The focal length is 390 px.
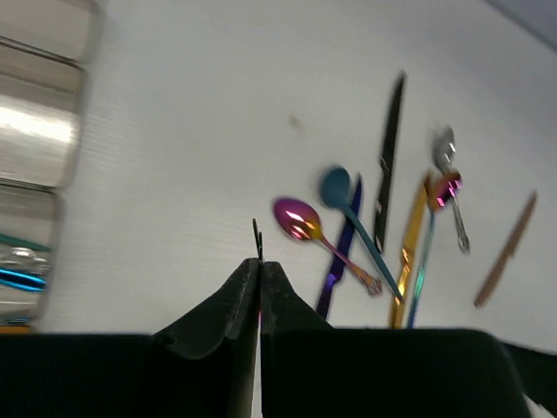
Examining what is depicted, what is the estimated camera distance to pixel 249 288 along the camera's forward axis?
0.355ft

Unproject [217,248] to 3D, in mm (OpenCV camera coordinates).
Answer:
(-53, 34, 334)

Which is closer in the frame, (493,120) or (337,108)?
(337,108)

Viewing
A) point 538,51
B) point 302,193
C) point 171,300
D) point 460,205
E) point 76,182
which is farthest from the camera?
point 538,51

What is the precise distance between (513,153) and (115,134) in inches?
21.01

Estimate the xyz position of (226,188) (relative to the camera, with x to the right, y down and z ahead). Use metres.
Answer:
(-0.046, -0.018, 0.341)

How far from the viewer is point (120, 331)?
292mm

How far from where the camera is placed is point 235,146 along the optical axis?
347 millimetres

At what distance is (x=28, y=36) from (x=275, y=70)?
19.9cm

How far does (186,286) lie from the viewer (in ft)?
1.05

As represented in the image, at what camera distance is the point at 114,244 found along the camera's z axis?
11.56 inches

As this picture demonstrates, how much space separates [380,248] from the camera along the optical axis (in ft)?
1.38

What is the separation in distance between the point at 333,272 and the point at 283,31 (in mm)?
242

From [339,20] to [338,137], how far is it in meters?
0.12

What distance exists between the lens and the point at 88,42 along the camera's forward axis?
11.43 inches

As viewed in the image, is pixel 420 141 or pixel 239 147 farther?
pixel 420 141

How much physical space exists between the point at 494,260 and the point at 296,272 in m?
0.32

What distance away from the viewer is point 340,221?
0.40 meters

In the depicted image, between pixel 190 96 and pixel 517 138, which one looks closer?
pixel 190 96

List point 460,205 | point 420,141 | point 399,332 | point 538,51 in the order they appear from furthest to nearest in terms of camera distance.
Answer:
point 538,51 > point 460,205 > point 420,141 > point 399,332

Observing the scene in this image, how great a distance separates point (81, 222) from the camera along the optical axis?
0.931 ft

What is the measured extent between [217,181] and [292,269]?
0.11m

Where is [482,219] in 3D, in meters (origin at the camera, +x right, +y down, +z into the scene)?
(0.272, 0.014, 0.516)
